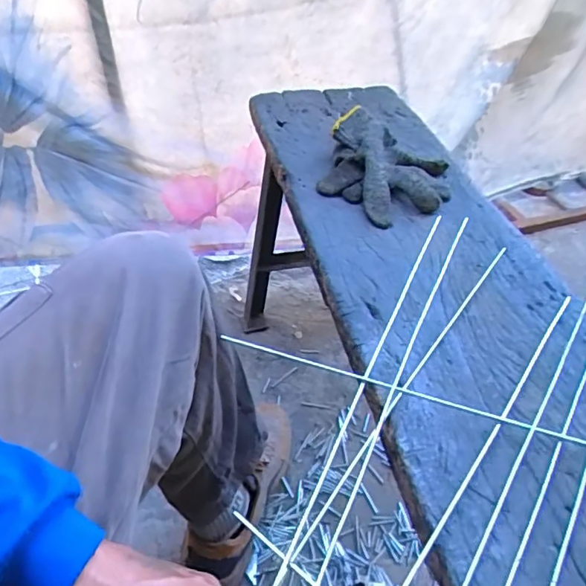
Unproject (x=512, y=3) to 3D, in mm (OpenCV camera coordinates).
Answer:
(446, -587, 1032)

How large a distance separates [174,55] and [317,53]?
11.35 inches

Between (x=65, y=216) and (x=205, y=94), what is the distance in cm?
37.3

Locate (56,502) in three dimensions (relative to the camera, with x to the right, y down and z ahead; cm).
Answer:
(-12.9, 11.4, 27.7)

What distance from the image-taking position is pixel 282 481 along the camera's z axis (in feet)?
2.578

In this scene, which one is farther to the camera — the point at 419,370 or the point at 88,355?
the point at 419,370

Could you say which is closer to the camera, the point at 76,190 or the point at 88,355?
the point at 88,355

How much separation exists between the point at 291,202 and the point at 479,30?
2.341ft

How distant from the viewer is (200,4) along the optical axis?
87.2cm

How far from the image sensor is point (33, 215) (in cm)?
100.2

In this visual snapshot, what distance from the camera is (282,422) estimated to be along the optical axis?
0.812 meters

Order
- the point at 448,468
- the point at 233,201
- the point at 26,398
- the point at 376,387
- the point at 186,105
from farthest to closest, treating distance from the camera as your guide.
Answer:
the point at 233,201
the point at 186,105
the point at 376,387
the point at 448,468
the point at 26,398

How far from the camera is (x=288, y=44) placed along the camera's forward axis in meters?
1.026

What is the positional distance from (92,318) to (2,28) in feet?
2.177

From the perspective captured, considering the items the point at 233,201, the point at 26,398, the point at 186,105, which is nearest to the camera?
the point at 26,398

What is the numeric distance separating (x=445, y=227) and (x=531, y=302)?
134 millimetres

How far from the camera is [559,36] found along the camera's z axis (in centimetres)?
113.9

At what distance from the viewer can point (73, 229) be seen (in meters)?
1.041

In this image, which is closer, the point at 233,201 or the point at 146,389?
the point at 146,389

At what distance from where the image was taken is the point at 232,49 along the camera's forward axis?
991mm

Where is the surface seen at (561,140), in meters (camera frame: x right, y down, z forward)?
(0.688, -0.392, 1.305)

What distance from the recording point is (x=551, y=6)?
1.050 m

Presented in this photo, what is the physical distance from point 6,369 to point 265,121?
1.779 feet
